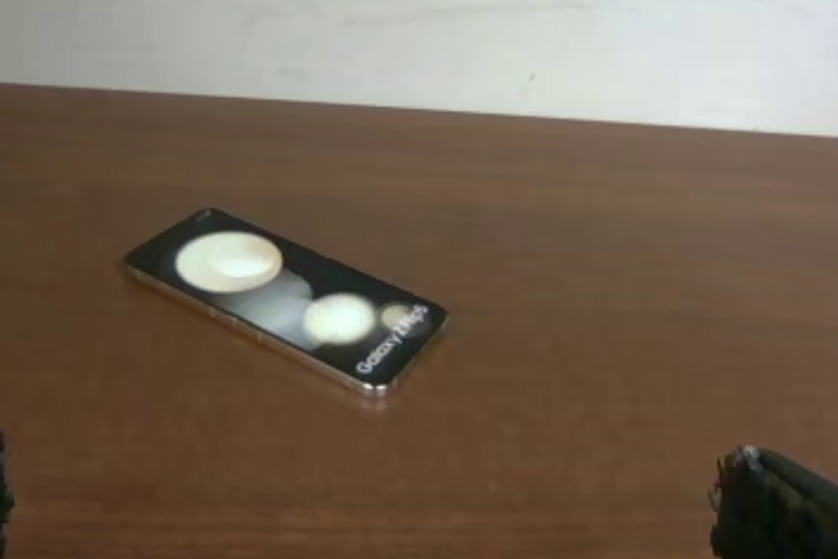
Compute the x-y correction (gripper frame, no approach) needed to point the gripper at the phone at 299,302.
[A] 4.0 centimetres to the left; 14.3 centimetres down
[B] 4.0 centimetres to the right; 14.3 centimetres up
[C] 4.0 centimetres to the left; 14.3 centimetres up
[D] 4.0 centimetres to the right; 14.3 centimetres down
A
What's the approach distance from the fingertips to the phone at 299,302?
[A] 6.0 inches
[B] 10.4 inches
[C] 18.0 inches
B
